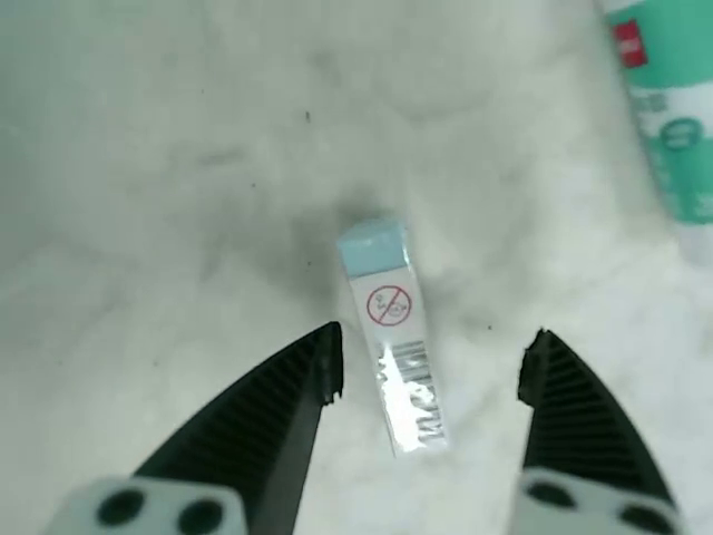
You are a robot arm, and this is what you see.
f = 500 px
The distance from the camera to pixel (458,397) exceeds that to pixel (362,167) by 2.3 cm.
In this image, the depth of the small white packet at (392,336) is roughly 11.8 cm.
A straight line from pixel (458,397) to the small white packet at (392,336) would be 3.6 cm long.
